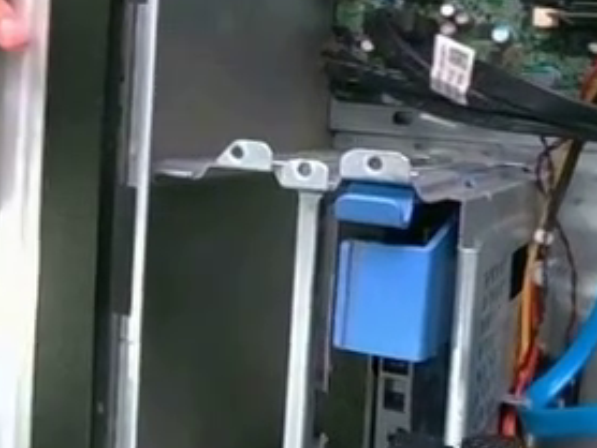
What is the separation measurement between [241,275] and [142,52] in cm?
11.4

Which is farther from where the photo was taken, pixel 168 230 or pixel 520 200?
pixel 520 200

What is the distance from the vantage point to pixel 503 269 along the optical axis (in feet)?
0.764

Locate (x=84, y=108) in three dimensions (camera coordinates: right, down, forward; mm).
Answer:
(-51, -28, 209)

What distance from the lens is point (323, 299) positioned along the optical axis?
0.212 metres

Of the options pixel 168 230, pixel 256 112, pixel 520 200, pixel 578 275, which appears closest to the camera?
pixel 168 230

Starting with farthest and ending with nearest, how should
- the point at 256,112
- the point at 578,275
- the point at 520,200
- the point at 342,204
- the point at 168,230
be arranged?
the point at 578,275, the point at 256,112, the point at 520,200, the point at 168,230, the point at 342,204

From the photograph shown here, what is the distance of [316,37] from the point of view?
0.331 m

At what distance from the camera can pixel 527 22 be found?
0.311m

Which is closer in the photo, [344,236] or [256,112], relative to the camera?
[344,236]

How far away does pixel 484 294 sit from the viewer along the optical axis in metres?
0.214

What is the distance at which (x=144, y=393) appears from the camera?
226 millimetres

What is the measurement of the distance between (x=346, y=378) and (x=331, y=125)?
16.9 centimetres

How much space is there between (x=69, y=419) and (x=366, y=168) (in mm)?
96

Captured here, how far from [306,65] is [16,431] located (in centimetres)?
26.6

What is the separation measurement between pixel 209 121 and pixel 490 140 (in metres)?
0.130

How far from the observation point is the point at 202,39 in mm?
236

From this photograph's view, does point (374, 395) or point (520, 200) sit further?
point (520, 200)

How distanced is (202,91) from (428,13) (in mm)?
124

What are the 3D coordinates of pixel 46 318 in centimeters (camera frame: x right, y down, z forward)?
(-6.1, 2.3, 22.0)

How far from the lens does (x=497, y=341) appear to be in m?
0.236

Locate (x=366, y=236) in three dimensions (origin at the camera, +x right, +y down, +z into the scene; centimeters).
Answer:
(1.6, 0.3, 20.1)

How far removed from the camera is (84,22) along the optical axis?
8.12 inches
